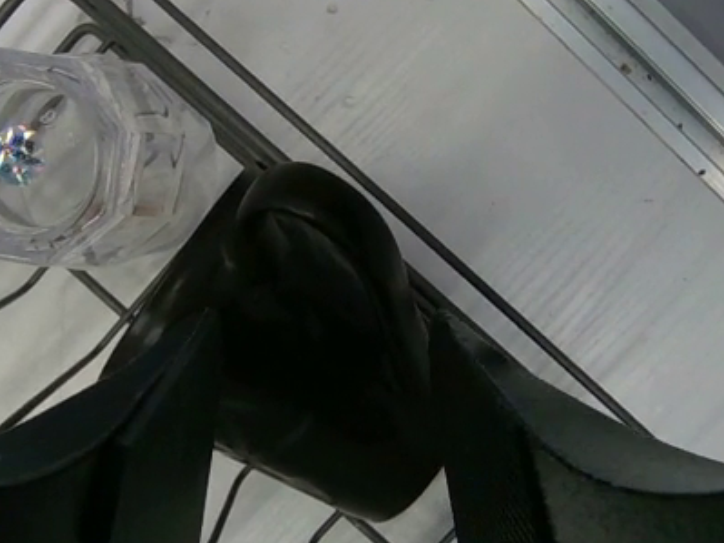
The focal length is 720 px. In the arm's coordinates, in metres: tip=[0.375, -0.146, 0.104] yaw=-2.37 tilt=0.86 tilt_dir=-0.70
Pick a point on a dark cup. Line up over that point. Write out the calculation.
Dark cup: pixel (311, 311)
Spot straight below the gripper: (327, 310)
Gap right in the picture ≈ -0.004 m
Gap up in the picture ≈ -0.001 m
Picture right, in the arm's axes = (cos(yaw), sin(yaw)) = (cos(-2.37), sin(-2.37)) = (-0.717, -0.697)
Picture up, in the arm's axes = (-sin(yaw), cos(yaw)) = (0.697, -0.717)
Move = gap right * picture right + gap up * picture up = -0.004 * (-0.717, -0.697) + (-0.001) * (0.697, -0.717) = (0.002, 0.004) m
Target = tip + move = (0.375, -0.146) + (0.002, 0.004) = (0.377, -0.142) m
Length of the move = sqrt(0.002^2 + 0.004^2) = 0.004 m
Lined up before moving (within 0.02 m)? 0.004 < 0.02, so yes
